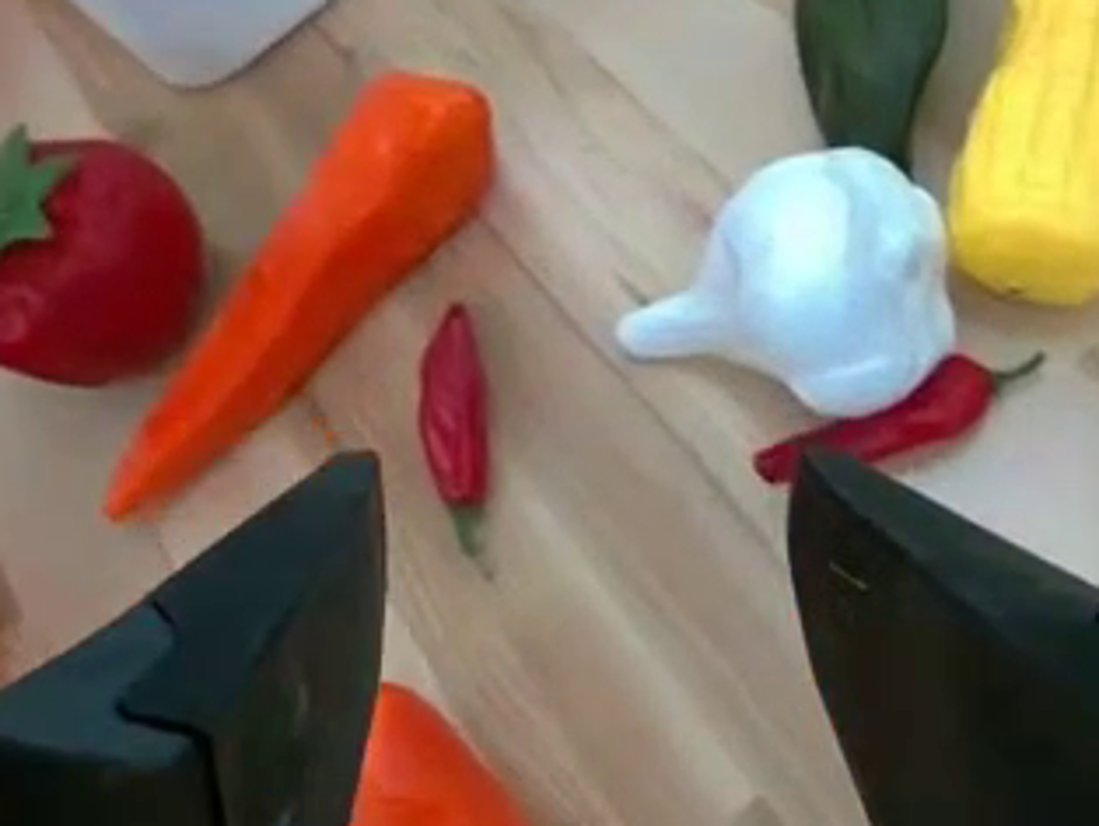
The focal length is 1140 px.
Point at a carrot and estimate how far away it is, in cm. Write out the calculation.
Pixel: (400, 180)
Edge pixels: (216, 456), (461, 85)
Span in the image = √((461 - 216)² + (456 - 85)²) = 445 px
True span ≈ 11.7 cm
Distance = focal length × true span / span in the image = 1140 × 11.7 / 445 = 30.0 cm
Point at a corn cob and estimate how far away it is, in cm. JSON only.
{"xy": [1051, 187], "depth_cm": 23.0}
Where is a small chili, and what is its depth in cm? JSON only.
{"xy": [950, 397], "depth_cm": 23.9}
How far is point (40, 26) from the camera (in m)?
0.417
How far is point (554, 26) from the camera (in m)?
0.337
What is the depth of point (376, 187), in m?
0.294
